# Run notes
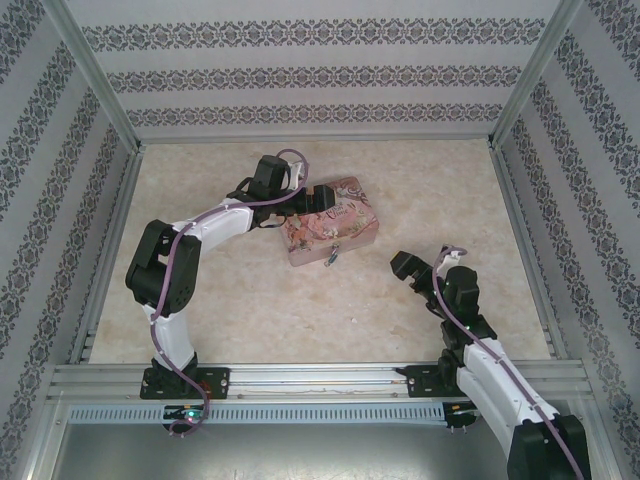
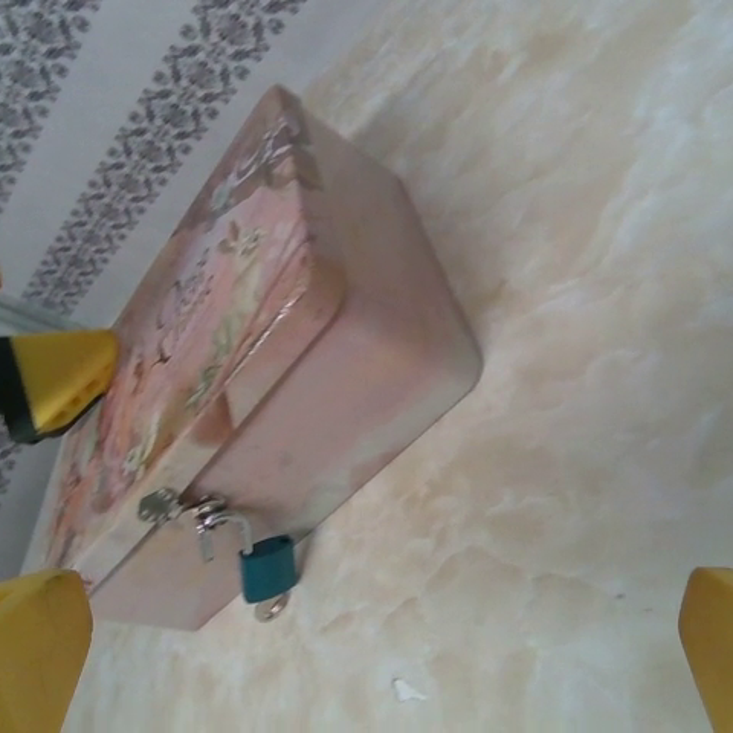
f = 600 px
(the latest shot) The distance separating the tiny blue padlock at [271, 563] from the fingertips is 18 cm.
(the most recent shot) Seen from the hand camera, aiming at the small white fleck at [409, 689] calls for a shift down.
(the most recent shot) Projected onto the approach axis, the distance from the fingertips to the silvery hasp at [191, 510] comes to 13 cm.
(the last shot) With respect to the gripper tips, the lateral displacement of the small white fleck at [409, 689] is 1 cm to the right.
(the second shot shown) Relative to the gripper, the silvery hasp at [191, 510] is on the left.
